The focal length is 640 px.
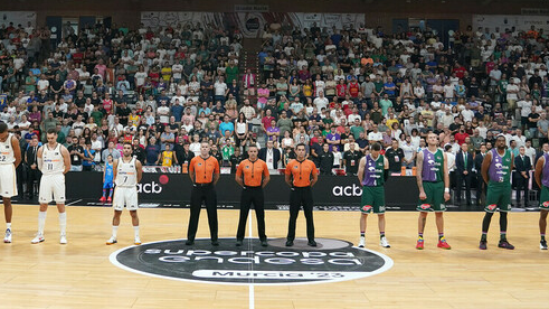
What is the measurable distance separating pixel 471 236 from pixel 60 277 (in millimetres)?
9028

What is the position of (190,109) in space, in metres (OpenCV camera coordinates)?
(-3.04, -1.63, 22.93)

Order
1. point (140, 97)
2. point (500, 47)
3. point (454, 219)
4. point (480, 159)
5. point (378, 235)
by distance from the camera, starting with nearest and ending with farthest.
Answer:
point (378, 235) → point (454, 219) → point (480, 159) → point (140, 97) → point (500, 47)

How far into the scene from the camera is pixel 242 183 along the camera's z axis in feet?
39.9

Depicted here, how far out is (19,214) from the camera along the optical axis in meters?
16.2

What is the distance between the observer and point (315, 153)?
20279 millimetres

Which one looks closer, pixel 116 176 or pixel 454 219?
pixel 116 176

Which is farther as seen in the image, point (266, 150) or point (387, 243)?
point (266, 150)

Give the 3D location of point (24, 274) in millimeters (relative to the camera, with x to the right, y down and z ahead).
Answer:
(-3749, 1799, 9242)

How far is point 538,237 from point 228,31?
2015cm

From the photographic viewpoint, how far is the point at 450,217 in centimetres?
1756

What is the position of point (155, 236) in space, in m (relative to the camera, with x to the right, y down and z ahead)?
(-2.49, 1.72, 13.17)

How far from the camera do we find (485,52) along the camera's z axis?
29419mm

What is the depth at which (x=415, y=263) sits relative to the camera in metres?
11.0

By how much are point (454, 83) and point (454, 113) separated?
3.20 meters

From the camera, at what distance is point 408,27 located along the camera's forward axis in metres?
32.4

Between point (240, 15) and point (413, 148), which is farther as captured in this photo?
point (240, 15)

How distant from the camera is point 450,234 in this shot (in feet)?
47.9

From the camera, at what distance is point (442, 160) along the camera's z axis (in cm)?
1265

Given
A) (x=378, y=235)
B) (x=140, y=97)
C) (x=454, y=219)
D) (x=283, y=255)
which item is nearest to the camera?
(x=283, y=255)

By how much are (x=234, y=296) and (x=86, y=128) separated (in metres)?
13.7

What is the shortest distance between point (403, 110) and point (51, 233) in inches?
605

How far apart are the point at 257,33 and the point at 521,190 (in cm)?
1444
